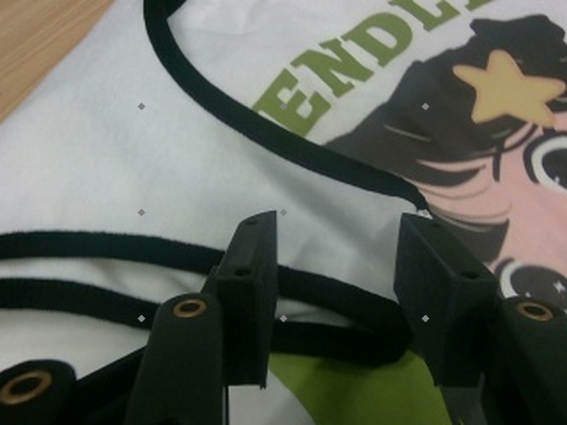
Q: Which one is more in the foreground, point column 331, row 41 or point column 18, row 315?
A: point column 18, row 315
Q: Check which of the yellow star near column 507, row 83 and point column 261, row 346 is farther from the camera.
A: the yellow star near column 507, row 83
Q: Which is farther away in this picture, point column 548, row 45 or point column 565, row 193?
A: point column 548, row 45
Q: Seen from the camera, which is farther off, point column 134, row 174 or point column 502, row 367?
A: point column 134, row 174
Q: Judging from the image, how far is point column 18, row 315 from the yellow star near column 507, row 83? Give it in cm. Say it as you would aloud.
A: eighteen centimetres
